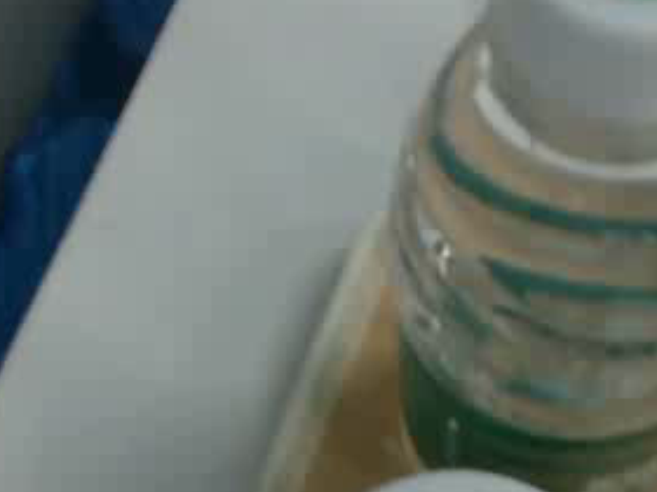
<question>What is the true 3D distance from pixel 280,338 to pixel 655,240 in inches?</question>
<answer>Roughly 6.7 inches</answer>
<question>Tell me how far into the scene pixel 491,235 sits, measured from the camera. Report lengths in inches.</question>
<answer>Roughly 7.6 inches</answer>
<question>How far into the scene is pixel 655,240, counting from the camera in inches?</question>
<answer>Roughly 7.3 inches</answer>
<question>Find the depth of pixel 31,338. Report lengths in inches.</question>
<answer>Roughly 13.8 inches</answer>
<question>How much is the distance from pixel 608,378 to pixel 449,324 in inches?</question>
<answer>Roughly 1.0 inches</answer>
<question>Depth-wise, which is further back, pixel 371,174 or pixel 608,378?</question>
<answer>Pixel 371,174</answer>
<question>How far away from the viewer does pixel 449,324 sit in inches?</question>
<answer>Roughly 8.5 inches</answer>
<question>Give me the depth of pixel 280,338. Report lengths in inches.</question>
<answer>Roughly 13.6 inches</answer>
